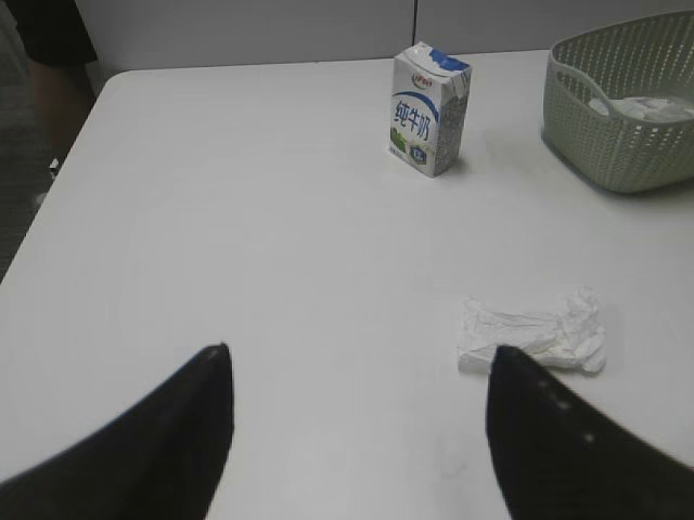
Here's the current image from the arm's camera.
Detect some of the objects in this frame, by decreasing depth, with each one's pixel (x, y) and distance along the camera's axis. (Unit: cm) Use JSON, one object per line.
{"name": "white crumpled tissue", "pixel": [644, 108], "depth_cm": 57.1}
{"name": "green plastic basket", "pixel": [647, 56], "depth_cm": 55.3}
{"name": "milk carton", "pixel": [431, 88], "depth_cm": 46.3}
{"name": "white crumpled tissue", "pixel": [570, 337], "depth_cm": 38.8}

